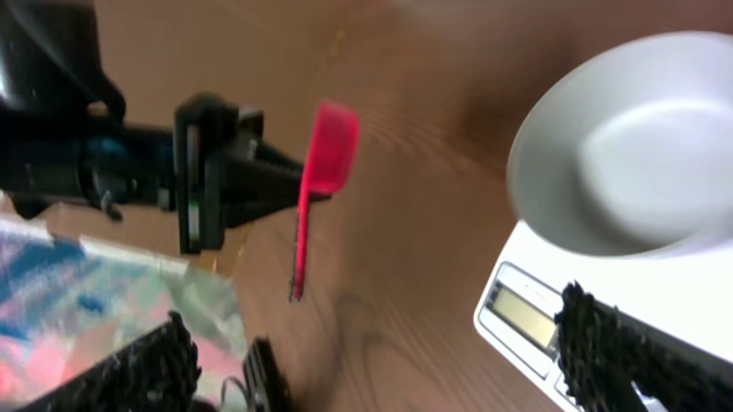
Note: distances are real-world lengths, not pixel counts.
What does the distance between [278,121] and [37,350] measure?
2.595 ft

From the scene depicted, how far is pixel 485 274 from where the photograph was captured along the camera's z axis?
1.056 ft

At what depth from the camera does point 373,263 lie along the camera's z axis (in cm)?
45.9

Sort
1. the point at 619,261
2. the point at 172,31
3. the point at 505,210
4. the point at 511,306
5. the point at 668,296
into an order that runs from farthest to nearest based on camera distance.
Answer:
the point at 172,31, the point at 505,210, the point at 511,306, the point at 668,296, the point at 619,261

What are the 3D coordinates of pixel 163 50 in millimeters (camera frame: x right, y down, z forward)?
(-412, -316, 759)

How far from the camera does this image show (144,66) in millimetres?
756

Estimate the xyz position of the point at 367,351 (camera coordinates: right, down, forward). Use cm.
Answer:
(0.5, 16.4, 41.1)

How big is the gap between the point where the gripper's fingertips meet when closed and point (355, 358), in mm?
359

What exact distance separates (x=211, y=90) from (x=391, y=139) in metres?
0.499

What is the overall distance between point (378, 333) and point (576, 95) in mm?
300

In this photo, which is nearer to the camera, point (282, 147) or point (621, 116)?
point (621, 116)

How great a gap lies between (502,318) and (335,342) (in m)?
0.255

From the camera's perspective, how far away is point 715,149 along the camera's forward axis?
0.608ft

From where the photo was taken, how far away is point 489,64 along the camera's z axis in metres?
0.410

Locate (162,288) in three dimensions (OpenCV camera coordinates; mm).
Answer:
(-514, 218, 945)

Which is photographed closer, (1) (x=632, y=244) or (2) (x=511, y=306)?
(1) (x=632, y=244)

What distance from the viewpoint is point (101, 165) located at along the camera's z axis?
0.221m

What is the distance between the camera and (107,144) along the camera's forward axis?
222mm

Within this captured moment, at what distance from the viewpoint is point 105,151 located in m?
0.221

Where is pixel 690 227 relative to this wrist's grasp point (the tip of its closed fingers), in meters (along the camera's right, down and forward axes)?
(0.165, -0.023, 0.090)

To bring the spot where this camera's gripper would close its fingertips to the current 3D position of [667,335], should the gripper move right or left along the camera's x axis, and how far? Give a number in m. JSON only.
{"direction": "right", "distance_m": 0.158}

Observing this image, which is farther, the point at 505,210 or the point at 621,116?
the point at 505,210

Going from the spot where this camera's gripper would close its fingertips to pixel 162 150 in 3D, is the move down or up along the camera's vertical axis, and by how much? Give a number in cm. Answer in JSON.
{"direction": "up", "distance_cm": 6.8}

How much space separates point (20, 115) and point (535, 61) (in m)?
0.403

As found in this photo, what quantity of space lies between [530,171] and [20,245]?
1.042 metres

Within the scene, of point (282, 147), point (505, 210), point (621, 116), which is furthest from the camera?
point (282, 147)

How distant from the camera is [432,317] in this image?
35.2 cm
